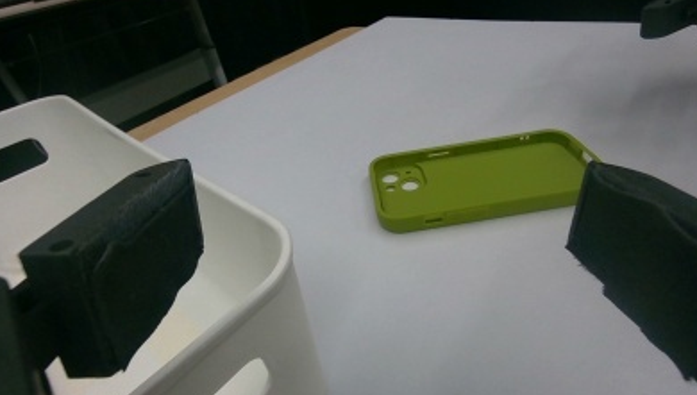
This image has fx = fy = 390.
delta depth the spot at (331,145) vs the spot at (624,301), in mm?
About 279 millimetres
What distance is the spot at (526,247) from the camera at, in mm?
About 226 millimetres
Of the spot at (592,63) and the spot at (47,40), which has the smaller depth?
The spot at (592,63)
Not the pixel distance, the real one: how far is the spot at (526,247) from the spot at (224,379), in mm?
About 183 millimetres
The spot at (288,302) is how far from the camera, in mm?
About 119 millimetres
